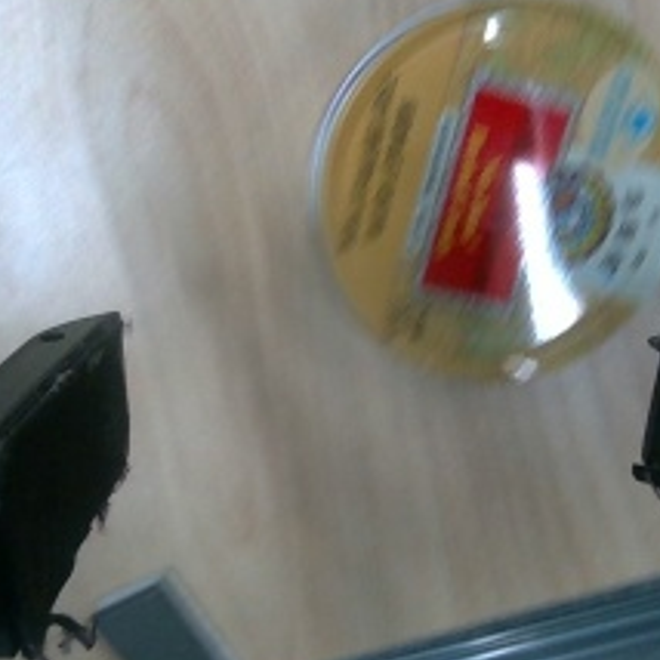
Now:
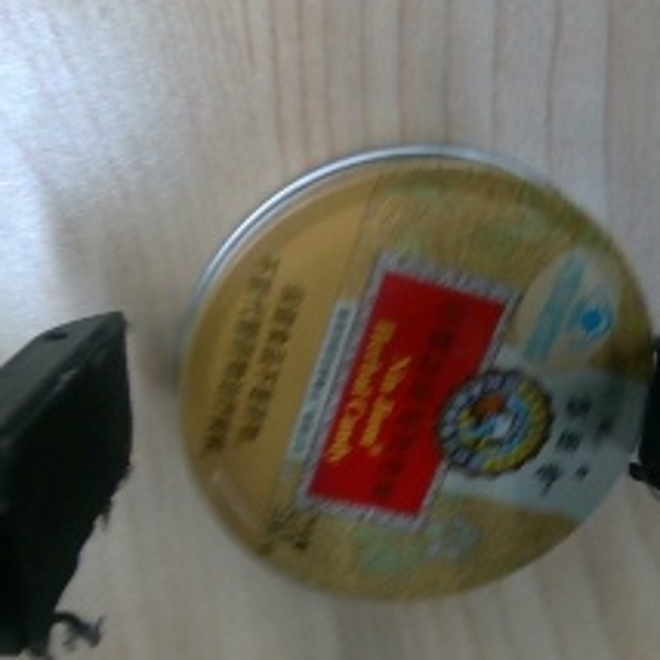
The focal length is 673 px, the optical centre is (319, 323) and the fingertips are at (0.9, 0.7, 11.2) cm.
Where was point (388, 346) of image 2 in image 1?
[482, 149]
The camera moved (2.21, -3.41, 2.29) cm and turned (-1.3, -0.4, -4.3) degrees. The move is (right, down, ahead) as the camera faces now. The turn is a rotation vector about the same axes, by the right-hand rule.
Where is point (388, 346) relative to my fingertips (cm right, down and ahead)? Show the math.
Match in image 1: (482, 149)
Lens distortion: small
Without the rotation = (482, 149) rotated by (1.3, 0.4, 4.3) degrees = (501, 145)
Parallax in y = 145 - 346 = -201 px
Pixels from centre = 145 - 323 = -178 px
Depth = (focal length · move down - pixels from centre · move ahead) / parallax = (673 · (-3.41) - (-178) · 2.29) / (-201) = (-2294.93 - (-407.62)) / (-201) = -1887.31 / (-201) = 9.4 cm
Right of the camera = (x - centre x) · depth / focal length = (388 - 319) · 9.4 / 673 = 1.0 cm
Down from the camera = (y - centre y) · depth / focal length = (346 - 323) · 9.4 / 673 = 0.3 cm
From the fingertips = (right, down, depth) - fingertips = (1.0, 0.3, 9.4) - (0.9, 0.7, 11.2) = (0.1, -0.4, -1.8) cm
Between the fingers? yes
